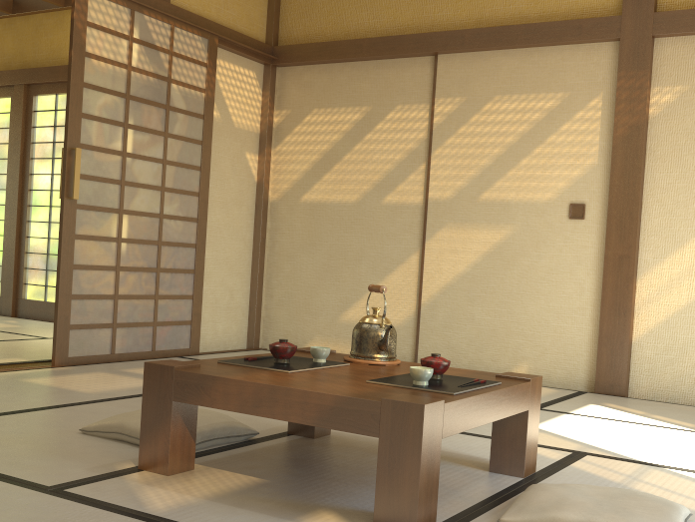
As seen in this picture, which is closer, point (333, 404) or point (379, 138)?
point (333, 404)

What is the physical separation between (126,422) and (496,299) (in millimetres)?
3343

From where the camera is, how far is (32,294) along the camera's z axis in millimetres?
8345

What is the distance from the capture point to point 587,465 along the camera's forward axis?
338cm

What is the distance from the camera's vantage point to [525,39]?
5.90 meters

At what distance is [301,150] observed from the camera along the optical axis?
22.6ft

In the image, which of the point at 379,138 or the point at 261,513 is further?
the point at 379,138

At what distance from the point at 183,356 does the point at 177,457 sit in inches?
129

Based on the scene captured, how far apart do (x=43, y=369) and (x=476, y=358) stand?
9.30ft

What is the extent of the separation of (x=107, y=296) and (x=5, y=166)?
3.80 meters

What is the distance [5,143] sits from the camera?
8.59m

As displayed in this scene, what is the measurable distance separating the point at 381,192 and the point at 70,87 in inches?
93.2

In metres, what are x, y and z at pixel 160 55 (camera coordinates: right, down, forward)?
(-1.23, -1.34, 5.79)

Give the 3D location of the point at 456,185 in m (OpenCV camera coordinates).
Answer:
(0.75, -0.53, 6.19)

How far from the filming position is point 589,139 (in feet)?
18.8

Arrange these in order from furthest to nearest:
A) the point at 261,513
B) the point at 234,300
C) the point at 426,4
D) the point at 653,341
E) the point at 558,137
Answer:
the point at 234,300
the point at 426,4
the point at 558,137
the point at 653,341
the point at 261,513

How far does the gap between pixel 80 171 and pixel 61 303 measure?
0.80 metres

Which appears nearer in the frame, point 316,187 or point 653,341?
point 653,341

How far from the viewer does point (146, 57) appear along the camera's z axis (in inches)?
224

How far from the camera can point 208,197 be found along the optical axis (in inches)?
254

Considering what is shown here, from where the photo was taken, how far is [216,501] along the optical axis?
2.53 m

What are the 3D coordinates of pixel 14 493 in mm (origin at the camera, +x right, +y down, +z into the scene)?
(-943, 657, 2460)

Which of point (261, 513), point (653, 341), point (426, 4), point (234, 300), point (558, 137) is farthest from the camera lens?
point (234, 300)
